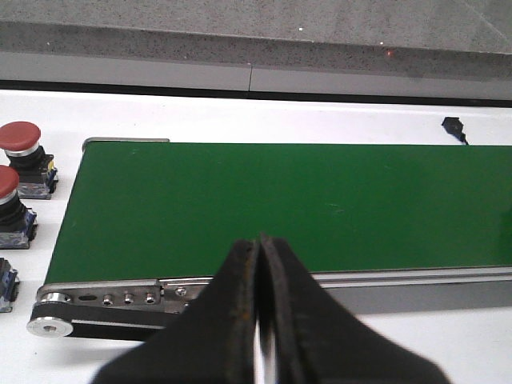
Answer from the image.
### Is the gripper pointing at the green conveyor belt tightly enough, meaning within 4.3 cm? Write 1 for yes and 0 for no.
0

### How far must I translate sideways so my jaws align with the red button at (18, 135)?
21.1 cm left.

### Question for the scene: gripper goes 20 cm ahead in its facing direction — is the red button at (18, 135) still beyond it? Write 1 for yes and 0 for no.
1

